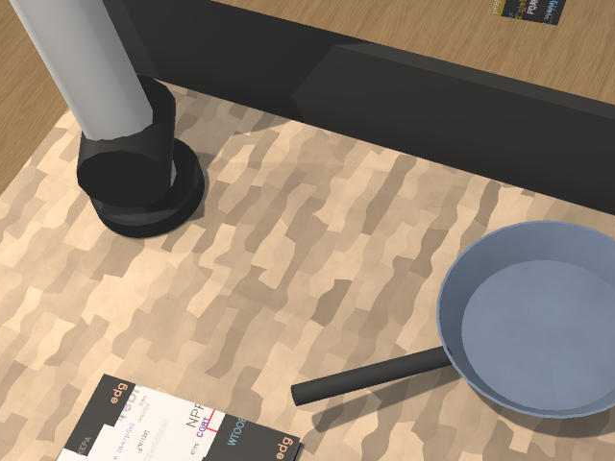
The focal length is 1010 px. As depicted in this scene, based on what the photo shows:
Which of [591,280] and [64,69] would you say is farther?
[591,280]

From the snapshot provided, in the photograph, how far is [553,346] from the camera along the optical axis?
3.596 feet

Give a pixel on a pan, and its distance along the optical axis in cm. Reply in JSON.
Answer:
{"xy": [536, 324], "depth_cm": 111.3}

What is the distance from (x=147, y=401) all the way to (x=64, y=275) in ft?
0.727

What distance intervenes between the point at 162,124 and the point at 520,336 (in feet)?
1.553

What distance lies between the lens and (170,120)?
3.948ft

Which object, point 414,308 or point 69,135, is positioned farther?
point 69,135

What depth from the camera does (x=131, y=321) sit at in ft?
3.894

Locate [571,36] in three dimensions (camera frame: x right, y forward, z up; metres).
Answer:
(0.619, 2.377, 0.457)

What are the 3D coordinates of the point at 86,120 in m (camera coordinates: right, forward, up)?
(-0.243, 1.115, 0.121)

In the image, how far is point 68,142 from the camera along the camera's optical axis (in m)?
1.359

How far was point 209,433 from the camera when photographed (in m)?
1.077

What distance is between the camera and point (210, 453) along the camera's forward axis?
1.064 m

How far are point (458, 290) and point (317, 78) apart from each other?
0.332 m

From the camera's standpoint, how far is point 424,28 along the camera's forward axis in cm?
245.1

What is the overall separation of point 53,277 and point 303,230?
1.021 ft

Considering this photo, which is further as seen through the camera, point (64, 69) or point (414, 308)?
point (414, 308)

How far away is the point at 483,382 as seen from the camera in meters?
1.079
